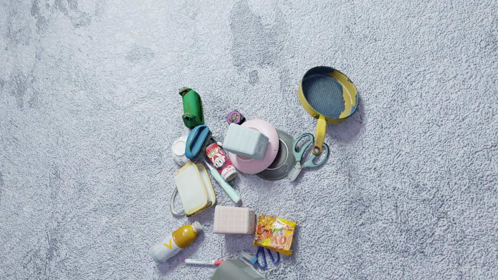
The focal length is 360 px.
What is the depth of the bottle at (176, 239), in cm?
120.0
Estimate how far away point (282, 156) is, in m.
1.186
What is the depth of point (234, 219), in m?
1.099
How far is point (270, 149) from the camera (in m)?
1.178
